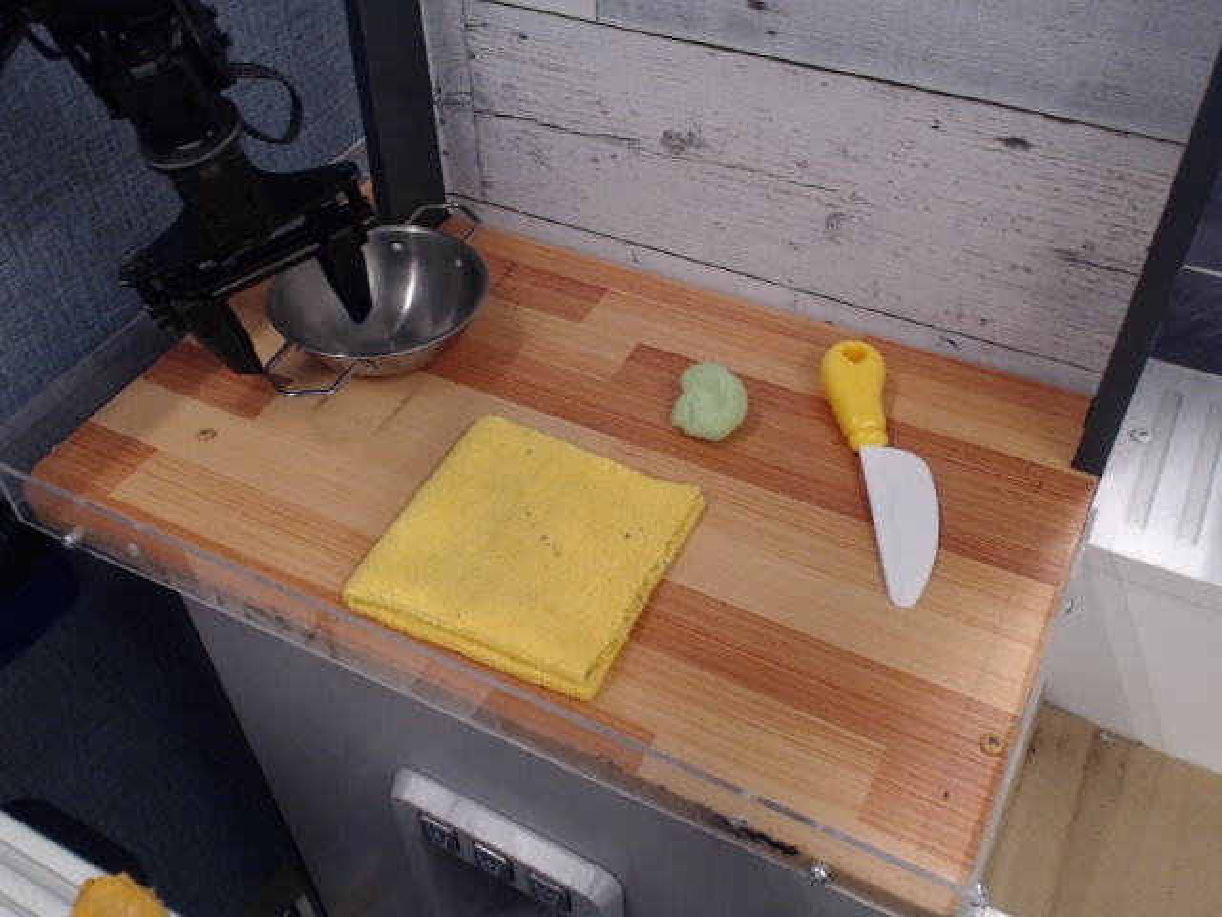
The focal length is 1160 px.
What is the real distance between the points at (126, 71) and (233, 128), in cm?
4.1
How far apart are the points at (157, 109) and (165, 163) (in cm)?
1.9
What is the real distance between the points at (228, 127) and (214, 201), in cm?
3.0
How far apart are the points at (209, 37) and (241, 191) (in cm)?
5.9
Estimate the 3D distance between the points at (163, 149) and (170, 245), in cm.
5.2
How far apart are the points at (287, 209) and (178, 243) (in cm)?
4.5
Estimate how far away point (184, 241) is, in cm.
46.1
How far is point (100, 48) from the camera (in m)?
0.418
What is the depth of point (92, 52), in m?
0.407
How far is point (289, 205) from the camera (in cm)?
46.3
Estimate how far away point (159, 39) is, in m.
0.403
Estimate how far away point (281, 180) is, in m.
0.473
